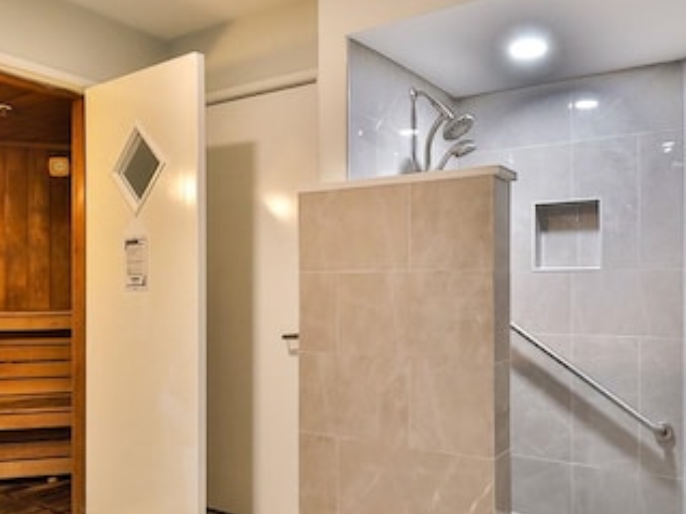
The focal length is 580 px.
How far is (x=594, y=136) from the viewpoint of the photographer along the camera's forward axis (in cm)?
263

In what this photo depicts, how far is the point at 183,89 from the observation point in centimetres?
244

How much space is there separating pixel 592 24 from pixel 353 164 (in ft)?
3.42

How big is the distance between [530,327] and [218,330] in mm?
1552

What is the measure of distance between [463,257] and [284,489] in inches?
60.1

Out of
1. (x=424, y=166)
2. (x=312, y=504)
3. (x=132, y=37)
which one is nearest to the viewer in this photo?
(x=312, y=504)

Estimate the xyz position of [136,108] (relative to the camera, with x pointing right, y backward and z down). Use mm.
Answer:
(-852, -2619, -619)

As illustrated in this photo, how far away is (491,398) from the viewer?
1.72 m

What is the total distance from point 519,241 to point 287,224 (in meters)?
1.14

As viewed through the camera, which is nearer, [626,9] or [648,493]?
[626,9]

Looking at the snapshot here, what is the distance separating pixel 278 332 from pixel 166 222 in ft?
2.29

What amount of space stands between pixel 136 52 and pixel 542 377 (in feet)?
8.61

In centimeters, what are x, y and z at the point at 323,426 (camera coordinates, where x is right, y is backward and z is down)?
(-6, -210, 62)

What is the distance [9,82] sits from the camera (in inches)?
106

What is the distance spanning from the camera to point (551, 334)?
8.92ft

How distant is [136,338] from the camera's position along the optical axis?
8.49ft

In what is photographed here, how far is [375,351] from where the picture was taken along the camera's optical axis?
1.99 m

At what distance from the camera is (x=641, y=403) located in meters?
2.45

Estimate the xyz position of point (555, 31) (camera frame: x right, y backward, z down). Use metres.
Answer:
(0.83, -2.19, -0.86)

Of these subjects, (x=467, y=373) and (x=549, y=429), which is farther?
(x=549, y=429)

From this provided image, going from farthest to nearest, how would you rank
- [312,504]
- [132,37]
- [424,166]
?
[132,37] > [424,166] > [312,504]

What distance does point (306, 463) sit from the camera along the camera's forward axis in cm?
214
